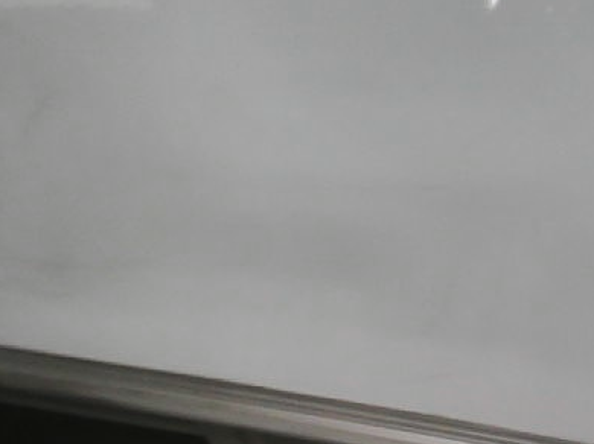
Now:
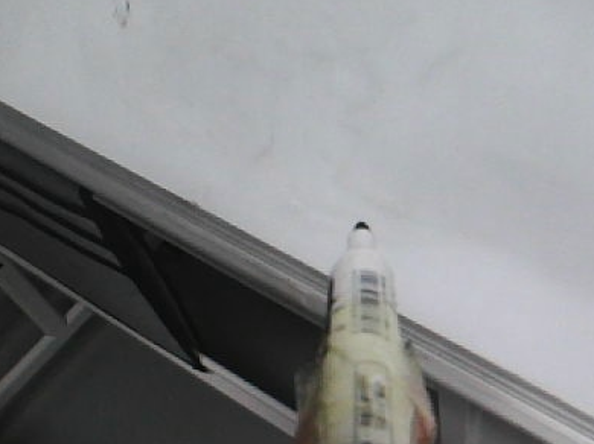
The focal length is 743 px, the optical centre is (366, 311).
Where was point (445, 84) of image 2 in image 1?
[48, 131]
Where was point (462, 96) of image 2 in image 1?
[66, 138]
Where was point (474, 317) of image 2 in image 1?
[162, 340]
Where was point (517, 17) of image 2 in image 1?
[81, 54]
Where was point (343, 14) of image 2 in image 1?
out of view
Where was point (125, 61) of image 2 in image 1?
out of view
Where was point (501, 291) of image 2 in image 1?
[174, 306]
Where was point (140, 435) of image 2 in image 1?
out of view
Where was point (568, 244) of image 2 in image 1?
[208, 243]
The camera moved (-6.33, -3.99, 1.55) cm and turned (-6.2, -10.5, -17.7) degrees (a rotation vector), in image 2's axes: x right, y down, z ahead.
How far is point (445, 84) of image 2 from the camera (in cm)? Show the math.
In image 1: (48, 131)
Lens distortion: small
With the camera's turn undone = (48, 131) rotated by (6.2, 10.5, 17.7) degrees = (268, -12)
Shift in x = 268 - 445 = -177 px
Pixels from centre = 268 - 366 = -98 px
Depth = (focal length · move right - pixels from centre · move ahead) / shift = (743 · (-6.33) - (-98) · 1.55) / (-177) = (-4703.19 - (-151.9)) / (-177) = -4551.29 / (-177) = 25.7 cm
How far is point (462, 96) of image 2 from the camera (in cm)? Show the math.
In image 1: (66, 138)
Lens distortion: small
With the camera's turn undone = (66, 138) rotated by (6.2, 10.5, 17.7) degrees = (282, 0)
Shift in x = 282 - 462 = -180 px
Pixels from centre = 282 - 366 = -84 px
Depth = (focal length · move right - pixels from centre · move ahead) / shift = (743 · (-6.33) - (-84) · 1.55) / (-180) = (-4703.19 - (-130.2)) / (-180) = -4572.99 / (-180) = 25.4 cm
